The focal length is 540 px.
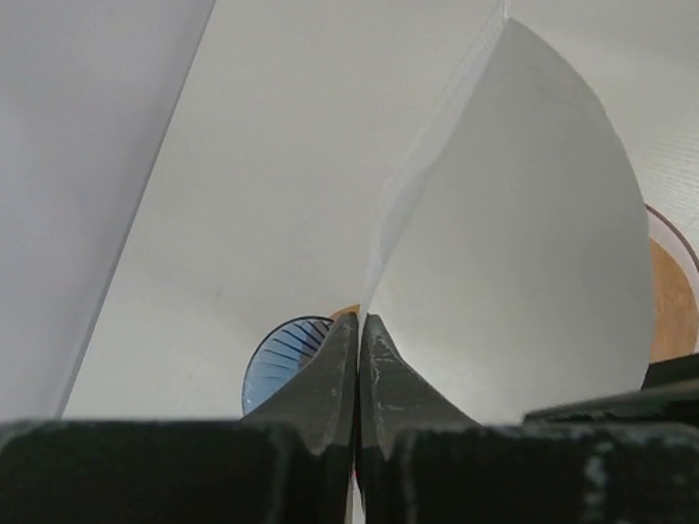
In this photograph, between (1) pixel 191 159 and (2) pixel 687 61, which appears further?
(1) pixel 191 159

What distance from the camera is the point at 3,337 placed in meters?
0.65

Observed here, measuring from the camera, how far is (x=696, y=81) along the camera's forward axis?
0.44 meters

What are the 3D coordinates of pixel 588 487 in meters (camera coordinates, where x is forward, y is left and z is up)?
(0.032, -0.014, -0.013)

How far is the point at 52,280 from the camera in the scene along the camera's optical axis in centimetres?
67.3

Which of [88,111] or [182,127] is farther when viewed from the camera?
[182,127]

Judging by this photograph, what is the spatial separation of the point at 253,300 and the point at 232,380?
92mm

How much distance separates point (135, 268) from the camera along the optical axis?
706mm

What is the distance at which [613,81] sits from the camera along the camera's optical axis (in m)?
0.47

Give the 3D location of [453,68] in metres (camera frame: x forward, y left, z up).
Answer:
(0.540, -0.105, 0.194)

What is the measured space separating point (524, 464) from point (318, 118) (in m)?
0.60

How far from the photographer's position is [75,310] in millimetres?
716

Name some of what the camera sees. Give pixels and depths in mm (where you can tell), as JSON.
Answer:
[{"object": "blue ribbed dripper", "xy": [282, 359], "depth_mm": 353}, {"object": "white paper coffee filter", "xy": [516, 239]}]

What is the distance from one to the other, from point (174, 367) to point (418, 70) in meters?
0.44

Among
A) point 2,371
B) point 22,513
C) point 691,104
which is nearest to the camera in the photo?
point 22,513

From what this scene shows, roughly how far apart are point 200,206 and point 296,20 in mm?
250

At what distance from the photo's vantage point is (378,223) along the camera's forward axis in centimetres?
55.6

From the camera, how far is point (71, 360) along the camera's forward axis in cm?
73.9
